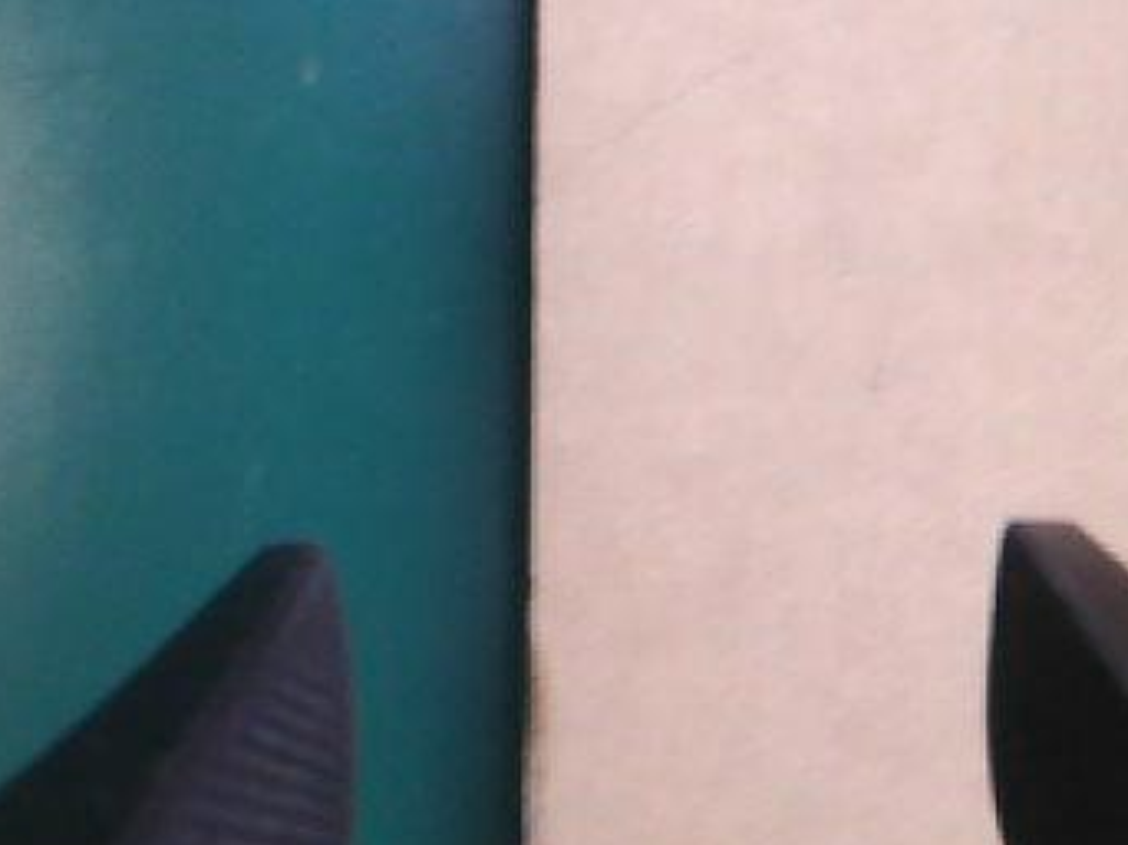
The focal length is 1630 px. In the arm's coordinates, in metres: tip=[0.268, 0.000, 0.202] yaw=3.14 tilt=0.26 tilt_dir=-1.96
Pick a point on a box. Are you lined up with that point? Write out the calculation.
Box: pixel (931, 8)
Spot straight below the gripper: (580, 338)
Offset right in the picture ≈ 0.055 m
Offset up in the picture ≈ 0.047 m
Picture right, in the arm's axes = (cos(yaw), sin(yaw)) = (cos(3.14), sin(3.14)) = (-1.000, 0.002)
Picture up, in the arm's axes = (-sin(yaw), cos(yaw)) = (-0.002, -1.000)
Move = offset right * picture right + offset up * picture up = 0.055 * (-1.000, 0.002) + 0.047 * (-0.002, -1.000) = (-0.055, -0.047) m
Target = tip + move = (0.268, 0.000) + (-0.055, -0.047) = (0.213, -0.047) m
Distance to move = sqrt((-0.055)^2 + (-0.047)^2) = 0.072 m
Lined up (within 0.02 m)? 0.072 >= 0.02, so no
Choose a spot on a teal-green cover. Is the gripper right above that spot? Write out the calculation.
Teal-green cover: pixel (41, 8)
Spot straight below the gripper: (580, 338)
Offset right in the picture ≈ -0.074 m
Offset up in the picture ≈ 0.051 m
Picture right, in the arm's axes = (cos(yaw), sin(yaw)) = (cos(3.14), sin(3.14)) = (-1.000, 0.002)
Picture up, in the arm's axes = (-sin(yaw), cos(yaw)) = (-0.002, -1.000)
Move = offset right * picture right + offset up * picture up = -0.074 * (-1.000, 0.002) + 0.051 * (-0.002, -1.000) = (0.074, -0.051) m
Target = tip + move = (0.268, 0.000) + (0.074, -0.051) = (0.342, -0.051) m
Distance to move = sqrt(0.074^2 + (-0.051)^2) = 0.090 m
Lined up (within 0.02 m)? 0.090 >= 0.02, so no
